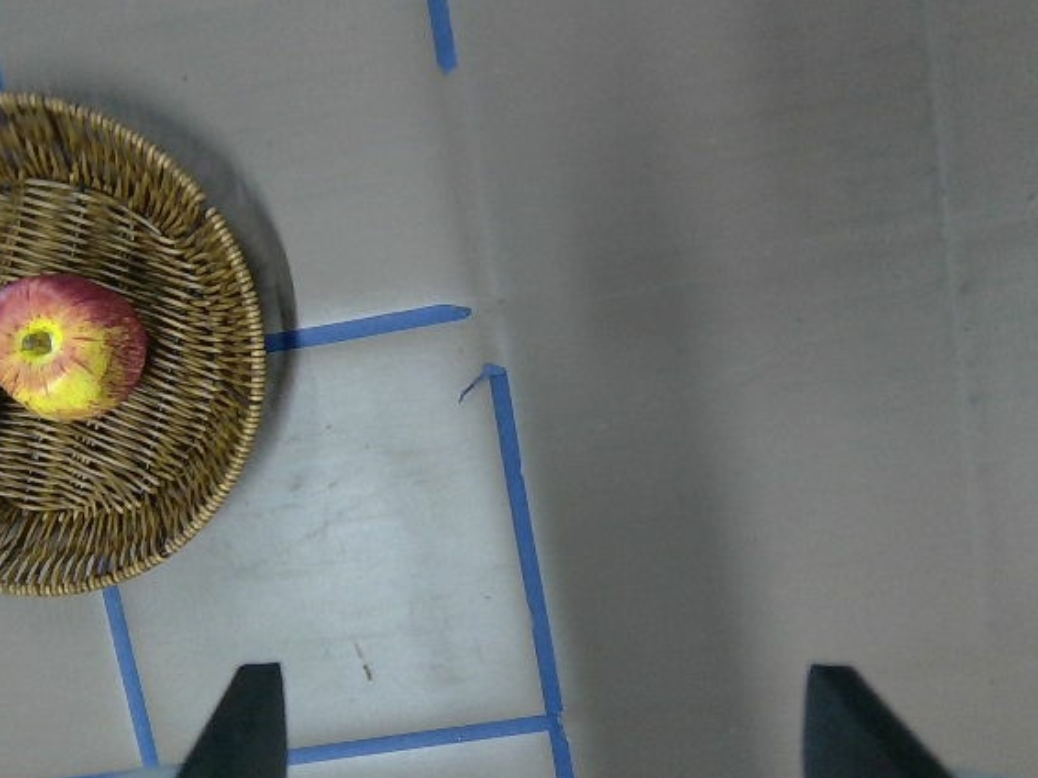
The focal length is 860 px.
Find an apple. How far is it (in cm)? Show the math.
Pixel: (61, 340)
Endpoints: (29, 409), (93, 281)
Apparent size = √((93 - 29)² + (409 - 281)²) = 143 px
Real size ≈ 6.9 cm
Depth = focal length × real size / apparent size = 860 × 6.9 / 143 = 41.5 cm
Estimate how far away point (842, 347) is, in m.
0.447
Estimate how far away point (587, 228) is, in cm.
44.1
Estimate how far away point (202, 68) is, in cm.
43.3
